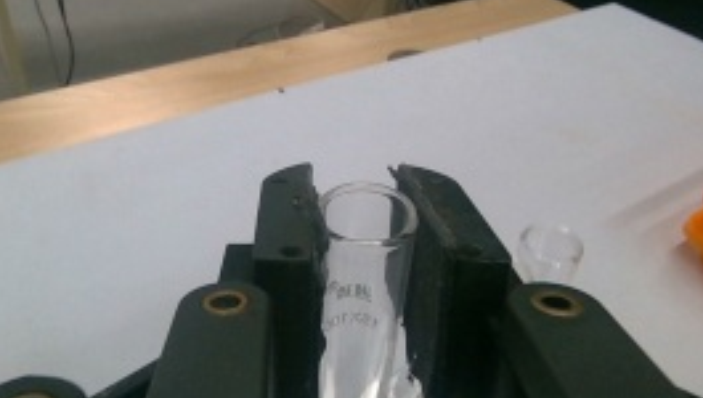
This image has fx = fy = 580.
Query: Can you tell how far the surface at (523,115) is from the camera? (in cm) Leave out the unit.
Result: 42.0
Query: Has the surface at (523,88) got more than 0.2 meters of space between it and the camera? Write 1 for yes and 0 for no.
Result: 1
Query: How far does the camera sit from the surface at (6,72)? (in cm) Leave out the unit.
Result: 163.0
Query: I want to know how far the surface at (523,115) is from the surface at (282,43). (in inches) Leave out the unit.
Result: 8.4
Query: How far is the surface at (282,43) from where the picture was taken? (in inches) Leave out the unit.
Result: 19.7
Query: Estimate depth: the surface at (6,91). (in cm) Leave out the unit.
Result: 156.0
